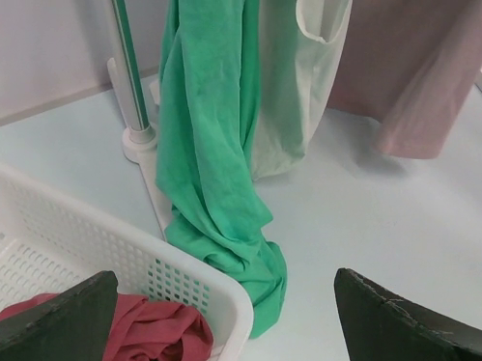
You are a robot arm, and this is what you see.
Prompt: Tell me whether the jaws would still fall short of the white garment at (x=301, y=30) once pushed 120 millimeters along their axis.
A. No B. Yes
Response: B

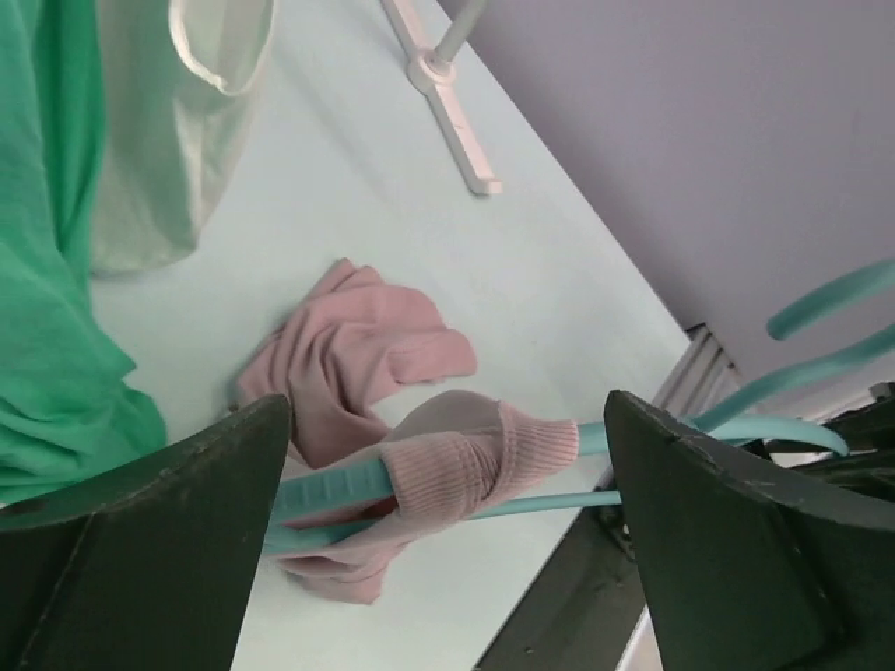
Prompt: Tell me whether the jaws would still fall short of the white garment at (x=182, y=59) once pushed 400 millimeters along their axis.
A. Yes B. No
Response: B

